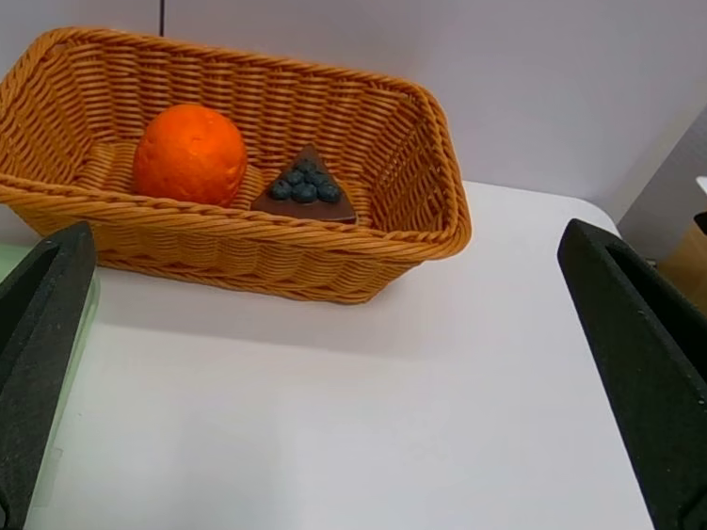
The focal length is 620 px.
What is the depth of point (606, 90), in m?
0.485
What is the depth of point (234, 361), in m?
0.375
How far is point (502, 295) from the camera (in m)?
0.454
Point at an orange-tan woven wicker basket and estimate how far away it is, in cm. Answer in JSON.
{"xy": [93, 80], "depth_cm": 46.9}
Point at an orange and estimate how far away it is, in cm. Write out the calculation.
Position in the image: (189, 157)
Opposite edges: (139, 145), (247, 160)
Apparent size = √((247 - 139)² + (160 - 145)²) = 109 px
Real size ≈ 7.1 cm
Depth = focal length · real size / apparent size = 620 · 7.1 / 109 = 40.4 cm
